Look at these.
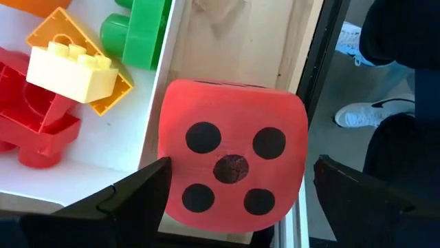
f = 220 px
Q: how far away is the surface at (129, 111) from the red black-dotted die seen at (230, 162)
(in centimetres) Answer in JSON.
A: {"value_cm": 10.6}
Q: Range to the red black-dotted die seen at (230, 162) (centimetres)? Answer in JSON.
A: {"value_cm": 11.1}
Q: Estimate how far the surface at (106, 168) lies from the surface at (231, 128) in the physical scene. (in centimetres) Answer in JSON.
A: {"value_cm": 13.2}
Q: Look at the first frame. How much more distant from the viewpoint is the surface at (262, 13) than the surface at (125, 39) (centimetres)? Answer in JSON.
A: {"value_cm": 3.0}
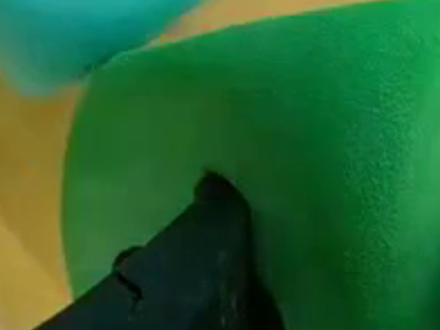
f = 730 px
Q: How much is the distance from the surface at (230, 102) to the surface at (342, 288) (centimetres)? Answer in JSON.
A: {"value_cm": 2.7}
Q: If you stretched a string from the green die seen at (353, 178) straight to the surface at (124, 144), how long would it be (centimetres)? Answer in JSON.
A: {"value_cm": 4.3}
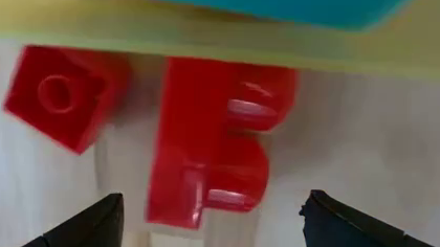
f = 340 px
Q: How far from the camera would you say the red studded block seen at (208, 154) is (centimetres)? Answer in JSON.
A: {"value_cm": 10.0}
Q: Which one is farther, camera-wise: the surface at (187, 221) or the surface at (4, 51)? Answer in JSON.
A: {"value": "surface at (4, 51)"}
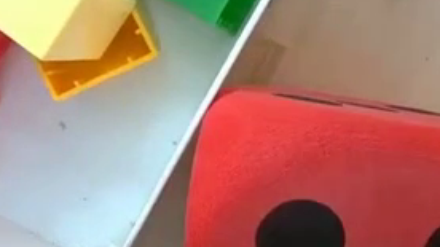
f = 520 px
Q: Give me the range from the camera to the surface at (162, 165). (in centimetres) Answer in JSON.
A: {"value_cm": 17.1}
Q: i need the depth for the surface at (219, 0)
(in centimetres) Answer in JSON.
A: {"value_cm": 13.0}
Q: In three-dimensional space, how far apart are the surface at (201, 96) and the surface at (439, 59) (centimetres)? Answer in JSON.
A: {"value_cm": 7.6}
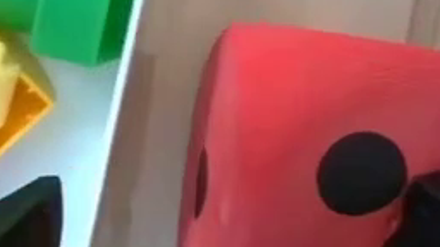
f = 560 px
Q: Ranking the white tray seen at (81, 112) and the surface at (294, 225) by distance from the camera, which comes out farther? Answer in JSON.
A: {"value": "white tray seen at (81, 112)"}
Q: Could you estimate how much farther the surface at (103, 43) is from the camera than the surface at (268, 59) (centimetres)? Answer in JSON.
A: {"value_cm": 3.6}
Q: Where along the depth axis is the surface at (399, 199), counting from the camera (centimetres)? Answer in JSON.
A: {"value_cm": 10.7}
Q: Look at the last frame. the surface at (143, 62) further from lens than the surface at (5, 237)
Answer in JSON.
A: {"value": true}
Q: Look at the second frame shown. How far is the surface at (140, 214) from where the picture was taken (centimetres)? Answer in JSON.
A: {"value_cm": 11.5}
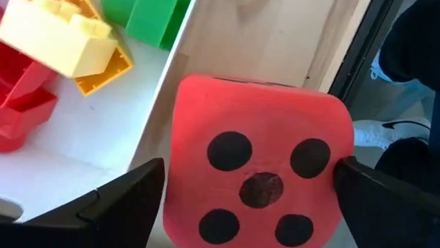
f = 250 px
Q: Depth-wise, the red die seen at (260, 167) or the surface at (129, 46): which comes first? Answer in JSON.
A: {"value": "red die seen at (260, 167)"}
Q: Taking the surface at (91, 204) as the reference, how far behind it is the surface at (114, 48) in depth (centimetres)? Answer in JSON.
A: {"value_cm": 6.5}
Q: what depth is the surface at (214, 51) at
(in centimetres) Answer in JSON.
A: {"value_cm": 16.2}
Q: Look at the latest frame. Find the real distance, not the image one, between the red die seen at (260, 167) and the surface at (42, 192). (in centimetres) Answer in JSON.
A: {"value_cm": 11.9}
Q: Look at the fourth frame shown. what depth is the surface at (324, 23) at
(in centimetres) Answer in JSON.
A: {"value_cm": 16.3}
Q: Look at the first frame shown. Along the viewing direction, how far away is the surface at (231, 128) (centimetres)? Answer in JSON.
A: {"value_cm": 10.6}
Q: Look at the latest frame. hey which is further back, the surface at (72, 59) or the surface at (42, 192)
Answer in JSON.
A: {"value": "surface at (42, 192)"}
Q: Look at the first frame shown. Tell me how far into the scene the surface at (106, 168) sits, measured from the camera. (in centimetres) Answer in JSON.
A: {"value_cm": 18.4}
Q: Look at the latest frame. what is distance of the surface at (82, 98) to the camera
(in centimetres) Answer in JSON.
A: {"value_cm": 16.1}
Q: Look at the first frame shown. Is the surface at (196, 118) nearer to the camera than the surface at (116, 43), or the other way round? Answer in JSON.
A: {"value": "surface at (196, 118)"}
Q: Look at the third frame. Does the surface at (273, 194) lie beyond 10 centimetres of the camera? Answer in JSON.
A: {"value": true}
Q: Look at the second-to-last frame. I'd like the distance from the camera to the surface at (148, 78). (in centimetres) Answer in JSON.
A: {"value_cm": 18.0}
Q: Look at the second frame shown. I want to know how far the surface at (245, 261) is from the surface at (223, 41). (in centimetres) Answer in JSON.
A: {"value_cm": 3.1}
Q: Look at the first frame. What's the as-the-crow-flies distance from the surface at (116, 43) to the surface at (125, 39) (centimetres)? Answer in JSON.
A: {"value_cm": 0.8}
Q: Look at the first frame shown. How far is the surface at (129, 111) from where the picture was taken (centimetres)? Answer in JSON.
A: {"value_cm": 17.7}
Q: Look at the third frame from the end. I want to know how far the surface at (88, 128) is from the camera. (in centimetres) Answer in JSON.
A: {"value_cm": 17.2}
